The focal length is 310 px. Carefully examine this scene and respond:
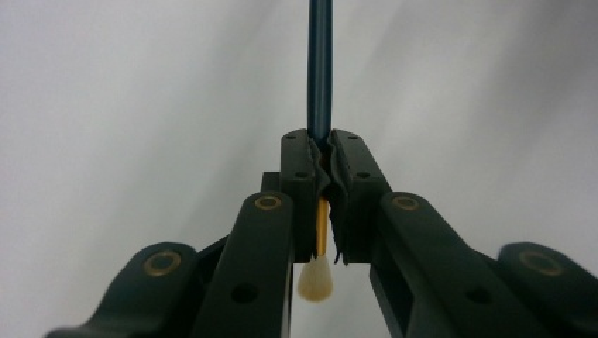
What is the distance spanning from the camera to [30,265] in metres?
0.171

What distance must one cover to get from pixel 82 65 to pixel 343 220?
17.4cm

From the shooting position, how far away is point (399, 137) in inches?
6.57

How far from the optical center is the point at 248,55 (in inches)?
6.59

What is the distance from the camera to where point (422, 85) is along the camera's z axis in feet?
0.545

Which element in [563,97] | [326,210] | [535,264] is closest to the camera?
[535,264]

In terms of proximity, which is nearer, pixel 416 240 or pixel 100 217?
pixel 416 240

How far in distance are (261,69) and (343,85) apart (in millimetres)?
45

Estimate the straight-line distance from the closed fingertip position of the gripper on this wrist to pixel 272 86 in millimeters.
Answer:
77

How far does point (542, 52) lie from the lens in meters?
0.166

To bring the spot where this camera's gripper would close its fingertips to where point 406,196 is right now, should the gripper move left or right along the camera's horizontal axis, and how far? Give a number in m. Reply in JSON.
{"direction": "right", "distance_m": 0.017}

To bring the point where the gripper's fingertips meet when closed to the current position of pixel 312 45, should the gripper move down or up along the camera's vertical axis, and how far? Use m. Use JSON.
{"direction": "up", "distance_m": 0.039}

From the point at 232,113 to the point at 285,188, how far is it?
0.103 metres

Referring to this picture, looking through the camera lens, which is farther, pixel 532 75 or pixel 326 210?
pixel 532 75

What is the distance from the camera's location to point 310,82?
0.093 metres

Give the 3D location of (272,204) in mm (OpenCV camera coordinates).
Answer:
(-6, 9, 73)

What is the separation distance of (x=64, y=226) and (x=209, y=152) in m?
0.092

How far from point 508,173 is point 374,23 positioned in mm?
110

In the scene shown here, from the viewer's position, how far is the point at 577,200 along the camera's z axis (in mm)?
166

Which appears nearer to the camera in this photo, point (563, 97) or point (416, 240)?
point (416, 240)

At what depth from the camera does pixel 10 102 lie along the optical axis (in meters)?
0.170

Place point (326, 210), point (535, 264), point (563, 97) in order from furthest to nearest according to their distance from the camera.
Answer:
point (563, 97) → point (326, 210) → point (535, 264)

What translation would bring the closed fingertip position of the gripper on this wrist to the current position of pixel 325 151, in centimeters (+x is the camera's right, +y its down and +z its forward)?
(-0.2, -0.8, -1.4)

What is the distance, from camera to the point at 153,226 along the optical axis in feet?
0.556

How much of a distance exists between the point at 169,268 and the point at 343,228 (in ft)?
0.143

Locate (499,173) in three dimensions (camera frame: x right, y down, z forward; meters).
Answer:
(0.110, 0.003, 0.166)

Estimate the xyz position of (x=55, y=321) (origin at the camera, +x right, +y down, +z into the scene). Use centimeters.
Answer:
(-13.7, 8.6, 17.1)
